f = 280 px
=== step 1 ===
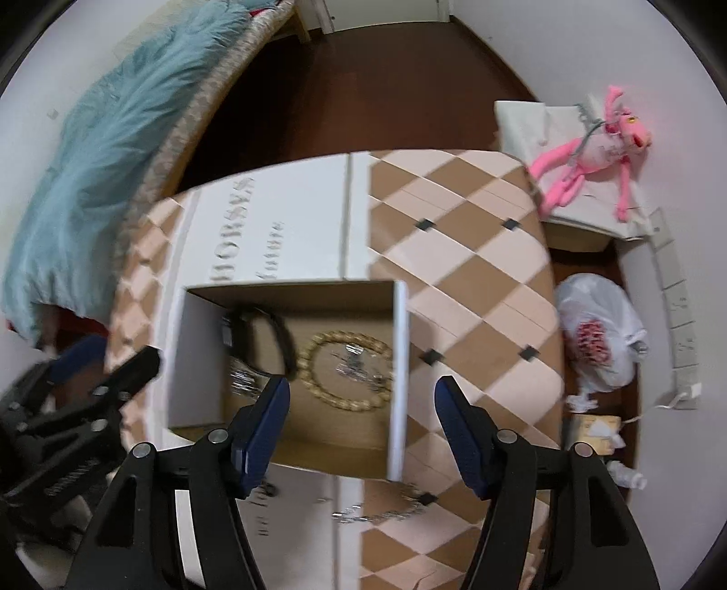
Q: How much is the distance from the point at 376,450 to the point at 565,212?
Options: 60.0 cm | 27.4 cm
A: 60.0 cm
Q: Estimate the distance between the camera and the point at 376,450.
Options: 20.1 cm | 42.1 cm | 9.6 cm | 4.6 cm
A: 20.1 cm
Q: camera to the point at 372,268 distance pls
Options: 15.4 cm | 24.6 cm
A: 24.6 cm
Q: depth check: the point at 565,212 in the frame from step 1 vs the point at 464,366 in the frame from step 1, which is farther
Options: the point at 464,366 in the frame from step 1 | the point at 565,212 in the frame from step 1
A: the point at 565,212 in the frame from step 1
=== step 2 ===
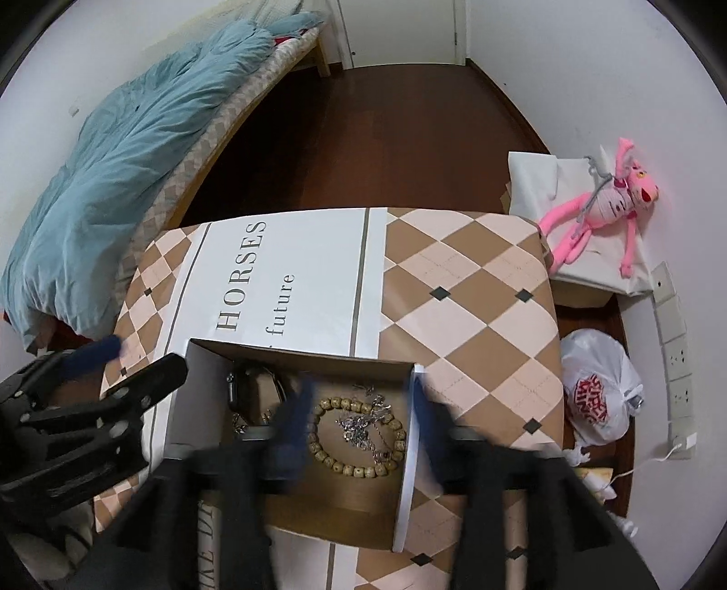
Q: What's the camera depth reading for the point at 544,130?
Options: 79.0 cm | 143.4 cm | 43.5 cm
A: 79.0 cm
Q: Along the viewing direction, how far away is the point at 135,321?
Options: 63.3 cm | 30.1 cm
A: 30.1 cm
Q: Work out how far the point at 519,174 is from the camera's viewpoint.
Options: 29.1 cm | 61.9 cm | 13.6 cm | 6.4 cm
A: 61.9 cm
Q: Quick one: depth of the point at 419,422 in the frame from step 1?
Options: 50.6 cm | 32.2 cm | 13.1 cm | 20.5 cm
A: 20.5 cm
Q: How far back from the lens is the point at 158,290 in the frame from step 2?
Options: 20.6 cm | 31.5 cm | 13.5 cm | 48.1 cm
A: 31.5 cm
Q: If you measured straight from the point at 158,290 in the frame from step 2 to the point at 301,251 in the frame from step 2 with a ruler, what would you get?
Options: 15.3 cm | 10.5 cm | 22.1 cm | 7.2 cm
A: 22.1 cm
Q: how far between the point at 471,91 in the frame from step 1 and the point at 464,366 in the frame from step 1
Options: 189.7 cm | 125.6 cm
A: 125.6 cm
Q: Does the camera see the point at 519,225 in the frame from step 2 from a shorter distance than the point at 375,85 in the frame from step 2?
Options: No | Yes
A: Yes
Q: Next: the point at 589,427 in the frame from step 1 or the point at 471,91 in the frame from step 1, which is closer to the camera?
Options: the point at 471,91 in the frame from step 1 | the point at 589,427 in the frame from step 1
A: the point at 589,427 in the frame from step 1
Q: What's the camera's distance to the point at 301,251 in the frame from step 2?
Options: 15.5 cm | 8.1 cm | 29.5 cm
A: 29.5 cm
